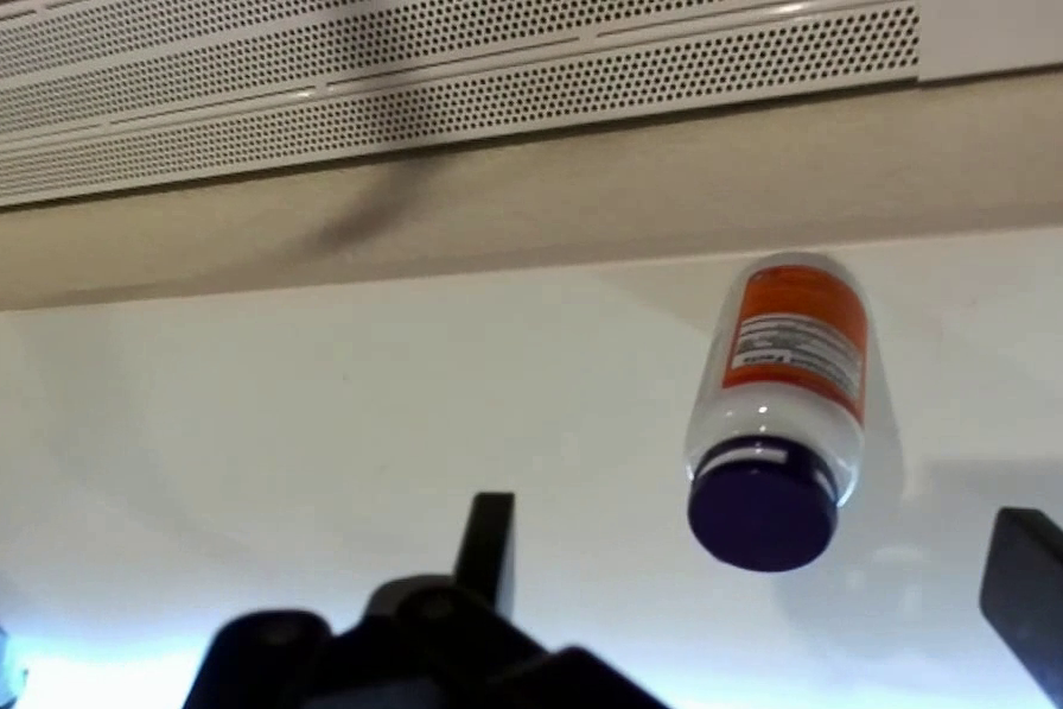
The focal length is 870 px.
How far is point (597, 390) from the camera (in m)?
0.356
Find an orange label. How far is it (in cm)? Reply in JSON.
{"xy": [802, 322], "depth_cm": 25.6}
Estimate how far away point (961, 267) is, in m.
0.285
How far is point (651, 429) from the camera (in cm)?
36.3
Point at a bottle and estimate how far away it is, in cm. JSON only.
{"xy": [775, 423], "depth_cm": 22.7}
